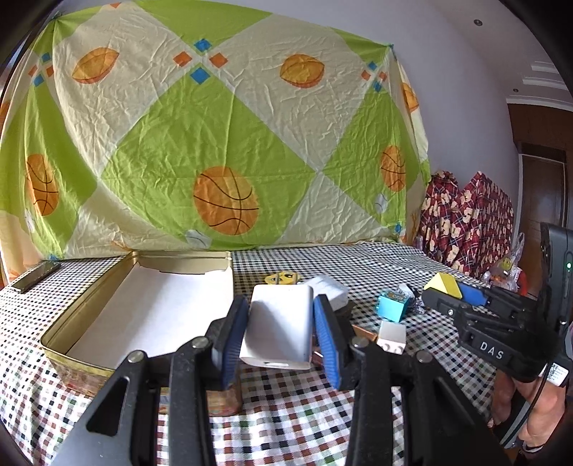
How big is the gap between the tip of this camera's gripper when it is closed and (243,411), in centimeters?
10.7

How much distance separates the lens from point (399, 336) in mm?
196

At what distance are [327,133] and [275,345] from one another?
571 millimetres

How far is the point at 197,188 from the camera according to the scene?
451 millimetres

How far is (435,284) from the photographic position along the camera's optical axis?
0.168m

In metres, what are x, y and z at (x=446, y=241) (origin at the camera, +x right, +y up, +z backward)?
(0.687, 0.015, -0.716)

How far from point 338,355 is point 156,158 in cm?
49.3

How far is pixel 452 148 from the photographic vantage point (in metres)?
0.770

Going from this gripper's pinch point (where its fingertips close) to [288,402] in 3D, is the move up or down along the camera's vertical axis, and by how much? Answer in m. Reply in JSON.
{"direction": "down", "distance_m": 0.100}

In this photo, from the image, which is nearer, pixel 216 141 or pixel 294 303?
pixel 294 303

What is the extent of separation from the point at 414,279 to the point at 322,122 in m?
0.460

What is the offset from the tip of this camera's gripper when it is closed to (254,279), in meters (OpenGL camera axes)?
(-0.046, -0.029, -0.271)

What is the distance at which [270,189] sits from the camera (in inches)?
20.28

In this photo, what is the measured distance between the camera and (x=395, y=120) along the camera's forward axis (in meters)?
0.604

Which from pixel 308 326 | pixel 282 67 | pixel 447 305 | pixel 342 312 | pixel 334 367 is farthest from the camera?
pixel 282 67

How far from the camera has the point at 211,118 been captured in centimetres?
41.5

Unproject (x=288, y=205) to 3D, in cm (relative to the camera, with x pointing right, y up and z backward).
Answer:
(2.1, 10.0, -54.2)

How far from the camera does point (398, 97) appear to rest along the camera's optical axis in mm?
591

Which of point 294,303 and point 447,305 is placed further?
point 447,305

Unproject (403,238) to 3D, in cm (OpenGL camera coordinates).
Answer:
(45.0, 2.3, -70.8)

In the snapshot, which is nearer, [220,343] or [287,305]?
[220,343]

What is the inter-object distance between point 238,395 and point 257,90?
57.3 centimetres

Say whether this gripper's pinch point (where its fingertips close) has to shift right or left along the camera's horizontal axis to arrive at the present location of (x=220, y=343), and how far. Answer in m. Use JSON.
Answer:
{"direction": "left", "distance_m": 0.021}

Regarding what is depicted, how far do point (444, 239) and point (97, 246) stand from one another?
3.838ft

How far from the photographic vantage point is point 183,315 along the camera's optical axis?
0.257 metres

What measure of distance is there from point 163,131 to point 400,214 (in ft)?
2.480

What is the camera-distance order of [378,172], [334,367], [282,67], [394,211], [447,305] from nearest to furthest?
[334,367]
[447,305]
[282,67]
[378,172]
[394,211]
